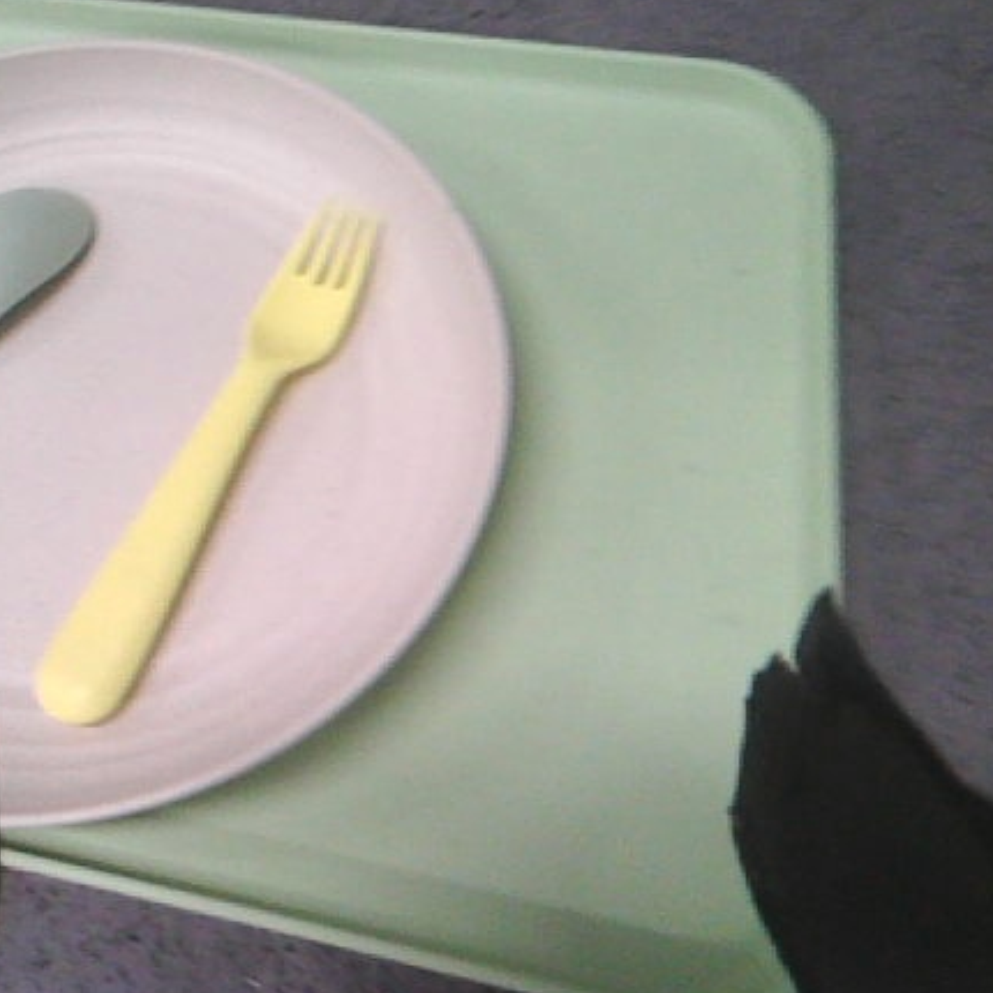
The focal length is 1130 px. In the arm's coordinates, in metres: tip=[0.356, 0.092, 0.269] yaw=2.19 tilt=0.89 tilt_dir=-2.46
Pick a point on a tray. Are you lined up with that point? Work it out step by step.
Tray: pixel (506, 820)
Spot straight below the gripper: (415, 957)
Error right in the image: about 0.021 m
Error up in the image: about 0.028 m
Image right, in the arm's axes = (cos(yaw), sin(yaw)) = (cos(2.19), sin(2.19)) = (-0.580, 0.814)
Image up, in the arm's axes = (-sin(yaw), cos(yaw)) = (-0.814, -0.580)
Move = error right * image right + error up * image up = 0.021 * (-0.580, 0.814) + 0.028 * (-0.814, -0.580) = (-0.035, 0.001) m
Goal = tip + move = (0.356, 0.092) + (-0.035, 0.001) = (0.321, 0.093) m
Distance to move = sqrt((-0.035)^2 + 0.001^2) = 0.035 m
Lined up (within 0.02 m)? 0.035 >= 0.02, so no
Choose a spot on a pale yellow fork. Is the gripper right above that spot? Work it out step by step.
Pale yellow fork: pixel (100, 650)
Spot straight below the gripper: (415, 957)
Error right in the image: about -0.071 m
Error up in the image: about 0.066 m
Image right, in the arm's axes = (cos(yaw), sin(yaw)) = (cos(2.19), sin(2.19)) = (-0.580, 0.814)
Image up, in the arm's axes = (-sin(yaw), cos(yaw)) = (-0.814, -0.580)
Move = error right * image right + error up * image up = -0.071 * (-0.580, 0.814) + 0.066 * (-0.814, -0.580) = (-0.013, -0.096) m
Goal = tip + move = (0.356, 0.092) + (-0.013, -0.096) = (0.343, -0.004) m
Distance to move = sqrt((-0.013)^2 + (-0.096)^2) = 0.097 m
Lined up (within 0.02 m)? 0.097 >= 0.02, so no
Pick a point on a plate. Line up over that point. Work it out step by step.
Plate: pixel (204, 153)
Spot straight below the gripper: (415, 957)
Error right in the image: about -0.053 m
Error up in the image: about 0.222 m
Image right, in the arm's axes = (cos(yaw), sin(yaw)) = (cos(2.19), sin(2.19)) = (-0.580, 0.814)
Image up, in the arm's axes = (-sin(yaw), cos(yaw)) = (-0.814, -0.580)
Move = error right * image right + error up * image up = -0.053 * (-0.580, 0.814) + 0.222 * (-0.814, -0.580) = (-0.150, -0.172) m
Goal = tip + move = (0.356, 0.092) + (-0.150, -0.172) = (0.206, -0.080) m
Distance to move = sqrt((-0.150)^2 + (-0.172)^2) = 0.228 m
Already lined up (within 0.02 m)? 0.228 >= 0.02, so no
